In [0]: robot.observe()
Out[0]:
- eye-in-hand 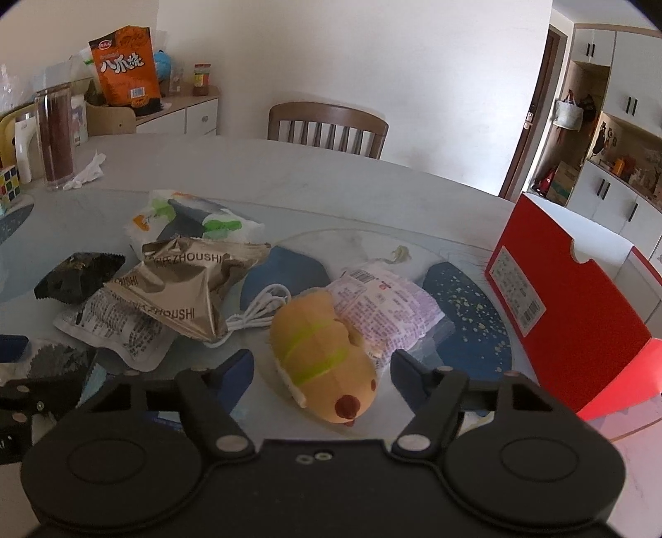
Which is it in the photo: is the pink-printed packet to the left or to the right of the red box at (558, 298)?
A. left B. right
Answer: A.
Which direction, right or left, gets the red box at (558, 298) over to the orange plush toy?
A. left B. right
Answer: A.
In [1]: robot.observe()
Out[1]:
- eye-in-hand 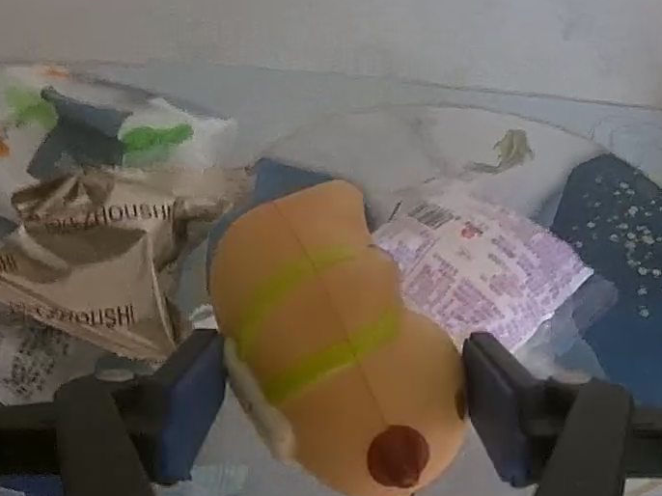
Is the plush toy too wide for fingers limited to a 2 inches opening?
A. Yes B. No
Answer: B.
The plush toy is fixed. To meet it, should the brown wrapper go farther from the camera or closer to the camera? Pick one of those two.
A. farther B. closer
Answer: B.
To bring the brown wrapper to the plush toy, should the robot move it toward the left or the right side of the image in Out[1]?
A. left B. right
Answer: B.
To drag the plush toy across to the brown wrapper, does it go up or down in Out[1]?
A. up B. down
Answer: A.
